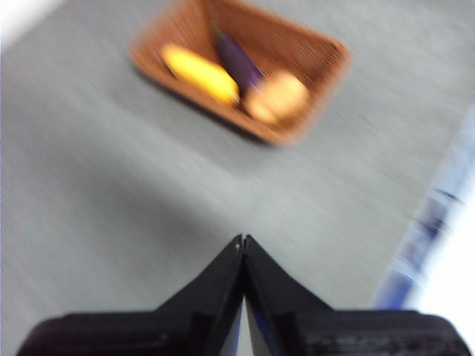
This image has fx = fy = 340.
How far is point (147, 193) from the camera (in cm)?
49.0
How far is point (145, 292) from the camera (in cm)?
42.6
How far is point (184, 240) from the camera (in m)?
0.452
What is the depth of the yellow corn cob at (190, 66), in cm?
55.8
